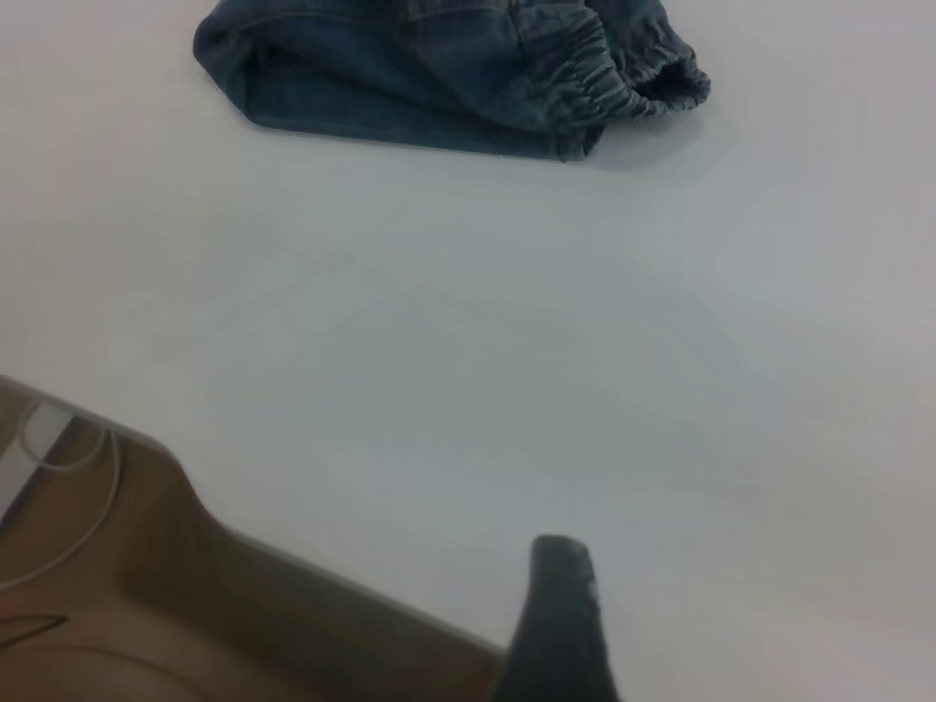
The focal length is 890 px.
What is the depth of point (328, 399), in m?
0.445
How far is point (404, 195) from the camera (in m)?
0.505
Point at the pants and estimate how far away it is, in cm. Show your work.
Location: (439, 72)
Edge pixels: (212, 80), (708, 80)
Span in the image = 708 − 212 = 496 px
Real span ≈ 28.9 cm
Depth = focal length × real span / span in the image = 890 × 28.9 / 496 = 51.9 cm
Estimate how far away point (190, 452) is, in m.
0.435
